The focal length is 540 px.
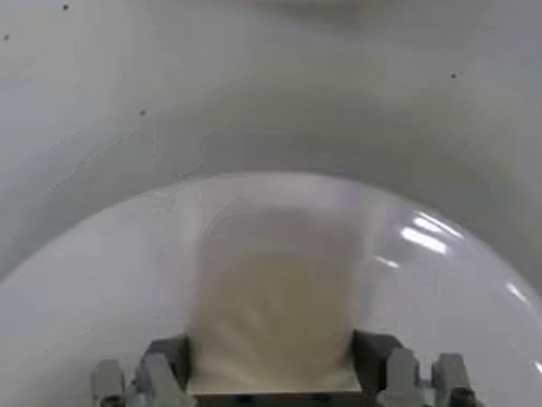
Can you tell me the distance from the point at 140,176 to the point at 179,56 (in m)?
0.060

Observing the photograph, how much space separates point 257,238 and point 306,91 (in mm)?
79

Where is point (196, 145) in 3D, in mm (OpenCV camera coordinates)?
(-35, -27, 253)

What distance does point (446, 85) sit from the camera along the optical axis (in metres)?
0.273

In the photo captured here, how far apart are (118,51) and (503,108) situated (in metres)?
0.192

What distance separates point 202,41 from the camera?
0.848 ft

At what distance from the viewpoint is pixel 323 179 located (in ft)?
0.755

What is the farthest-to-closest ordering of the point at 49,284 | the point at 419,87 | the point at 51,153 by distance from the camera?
the point at 419,87, the point at 51,153, the point at 49,284

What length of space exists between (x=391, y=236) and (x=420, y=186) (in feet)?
0.134

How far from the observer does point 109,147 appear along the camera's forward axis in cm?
24.7

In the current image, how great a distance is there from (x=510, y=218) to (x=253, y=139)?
5.28 inches

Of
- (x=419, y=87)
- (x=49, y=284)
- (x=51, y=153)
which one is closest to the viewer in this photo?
(x=49, y=284)

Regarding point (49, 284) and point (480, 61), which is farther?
point (480, 61)

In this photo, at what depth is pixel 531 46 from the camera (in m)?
0.281

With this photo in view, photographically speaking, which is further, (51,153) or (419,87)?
(419,87)

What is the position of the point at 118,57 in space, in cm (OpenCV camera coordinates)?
(-7.2, -6.8, 25.2)

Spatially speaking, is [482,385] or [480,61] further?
[480,61]

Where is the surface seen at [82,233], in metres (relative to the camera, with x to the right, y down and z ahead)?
(-0.077, 0.012, 0.216)

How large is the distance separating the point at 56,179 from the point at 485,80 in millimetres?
215

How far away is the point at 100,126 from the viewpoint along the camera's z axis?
24.8cm

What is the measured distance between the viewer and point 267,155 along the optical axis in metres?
0.257

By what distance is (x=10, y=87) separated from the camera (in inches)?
9.60

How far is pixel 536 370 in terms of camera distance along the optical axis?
24.2cm
